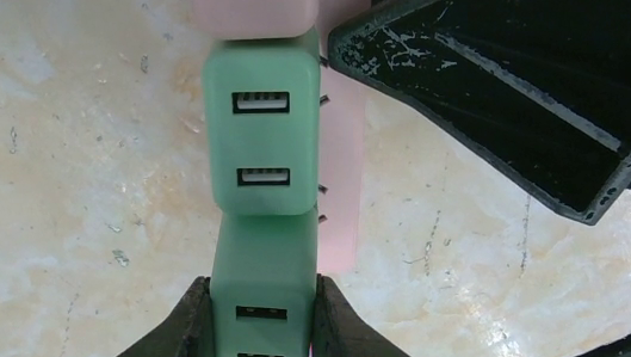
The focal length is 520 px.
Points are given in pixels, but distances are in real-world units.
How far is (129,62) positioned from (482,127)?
0.120m

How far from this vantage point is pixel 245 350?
0.127 m

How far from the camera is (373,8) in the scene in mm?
130

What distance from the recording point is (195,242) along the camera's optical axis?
214 mm

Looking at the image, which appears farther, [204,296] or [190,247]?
[190,247]

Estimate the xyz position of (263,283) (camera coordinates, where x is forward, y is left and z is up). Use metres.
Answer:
(0.118, 0.012, -0.025)

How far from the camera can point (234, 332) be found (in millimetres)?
124

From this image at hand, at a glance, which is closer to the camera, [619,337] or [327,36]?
[327,36]

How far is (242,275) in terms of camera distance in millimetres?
119

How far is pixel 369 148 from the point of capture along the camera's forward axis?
0.198 m

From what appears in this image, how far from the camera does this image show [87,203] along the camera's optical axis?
0.666ft

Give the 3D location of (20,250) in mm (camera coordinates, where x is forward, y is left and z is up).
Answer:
(212, 129, -31)

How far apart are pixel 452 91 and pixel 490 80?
0.41 inches

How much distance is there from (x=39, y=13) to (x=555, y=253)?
218 millimetres

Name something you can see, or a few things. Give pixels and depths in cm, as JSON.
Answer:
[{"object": "mint charger", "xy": [264, 127], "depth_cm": 11.6}, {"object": "pink power strip", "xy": [344, 115], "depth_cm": 16.9}, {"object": "green plug", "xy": [261, 336], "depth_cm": 12.4}]

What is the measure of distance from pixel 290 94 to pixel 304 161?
16 mm

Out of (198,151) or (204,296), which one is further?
(198,151)

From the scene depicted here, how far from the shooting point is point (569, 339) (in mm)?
244
